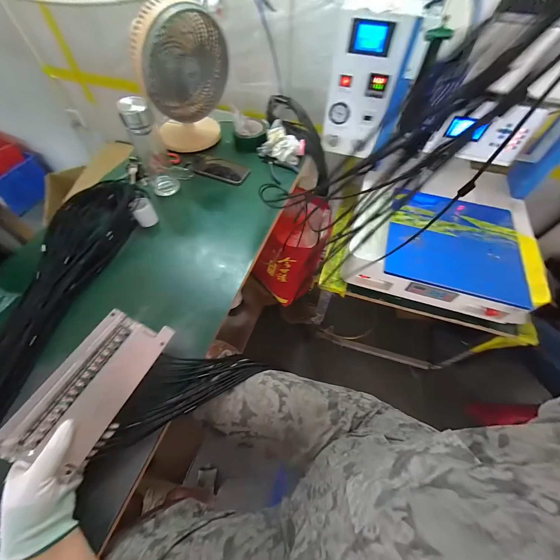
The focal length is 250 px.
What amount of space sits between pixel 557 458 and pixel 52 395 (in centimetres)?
51.1

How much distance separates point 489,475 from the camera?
0.160 m

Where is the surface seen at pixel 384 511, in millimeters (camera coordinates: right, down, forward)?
(75, 165, 180)

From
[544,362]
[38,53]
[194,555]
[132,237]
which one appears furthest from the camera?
[38,53]

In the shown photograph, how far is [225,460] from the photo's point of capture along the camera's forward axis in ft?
3.284

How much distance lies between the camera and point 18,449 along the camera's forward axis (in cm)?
30.9

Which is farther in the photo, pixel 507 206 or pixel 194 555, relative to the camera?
pixel 507 206

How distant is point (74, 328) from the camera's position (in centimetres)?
48.9

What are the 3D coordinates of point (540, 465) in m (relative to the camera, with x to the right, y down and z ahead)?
(0.156, 0.111, 0.151)

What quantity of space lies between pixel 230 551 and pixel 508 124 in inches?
40.75

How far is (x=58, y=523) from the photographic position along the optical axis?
11.74 inches

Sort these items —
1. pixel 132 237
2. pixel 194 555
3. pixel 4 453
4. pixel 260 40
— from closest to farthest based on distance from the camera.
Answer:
pixel 4 453 < pixel 194 555 < pixel 132 237 < pixel 260 40

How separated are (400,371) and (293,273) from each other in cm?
66.3

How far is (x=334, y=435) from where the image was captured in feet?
1.426

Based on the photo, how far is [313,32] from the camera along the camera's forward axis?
0.780m

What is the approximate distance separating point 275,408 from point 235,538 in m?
0.190

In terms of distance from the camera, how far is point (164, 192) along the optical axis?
681 mm

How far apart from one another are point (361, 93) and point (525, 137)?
1.374ft

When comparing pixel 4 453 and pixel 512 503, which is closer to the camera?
pixel 512 503

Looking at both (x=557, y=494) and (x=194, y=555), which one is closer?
(x=557, y=494)

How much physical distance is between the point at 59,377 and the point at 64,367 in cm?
1.2

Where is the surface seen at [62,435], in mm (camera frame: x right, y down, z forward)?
(-270, 193, 314)

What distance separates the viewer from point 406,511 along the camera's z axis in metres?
0.169
